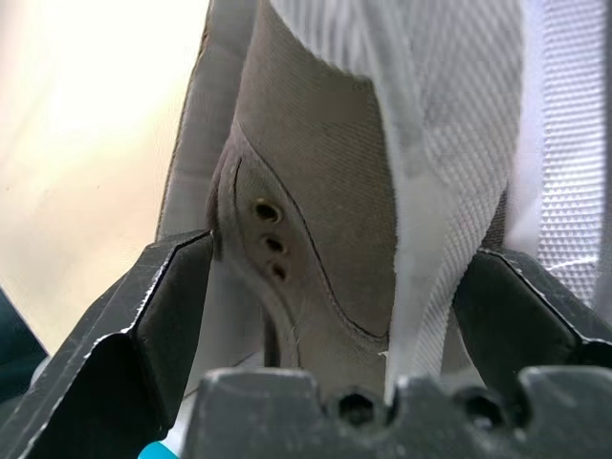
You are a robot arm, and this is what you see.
Input: Give me the range from the camera to the surface at x=245, y=111.
Output: 3.5 inches
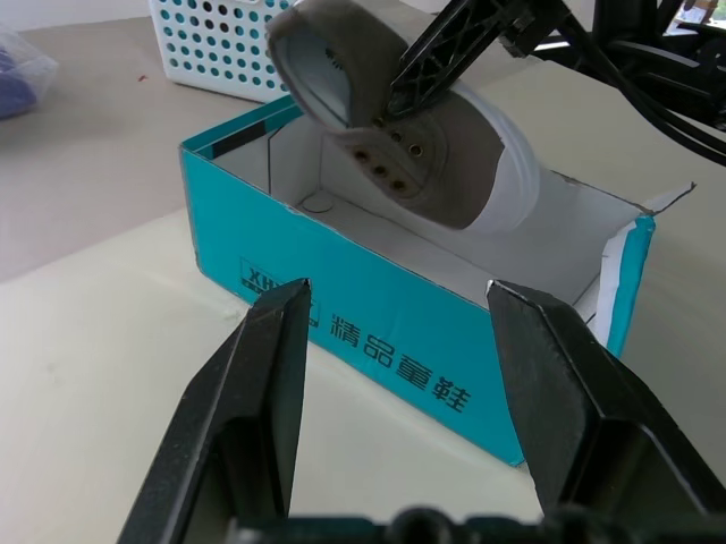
Input: Give me the range from the camera to the surface at x=572, y=235.
Output: 10.8 inches
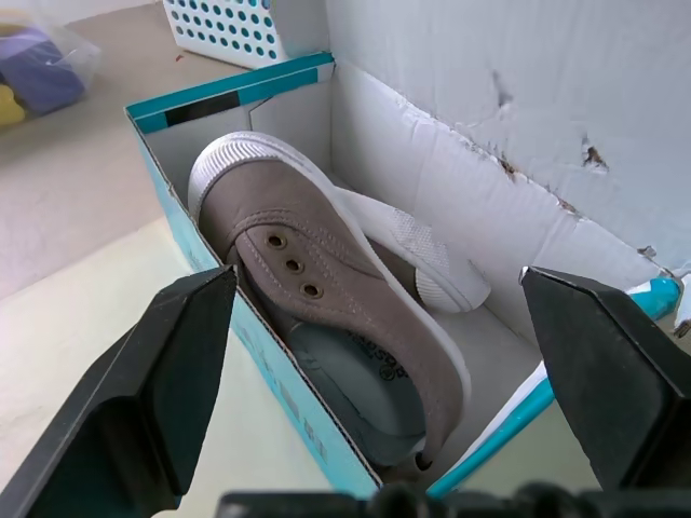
Input: Give me the range from the camera to the surface at x=221, y=107.
Output: 9.4 inches
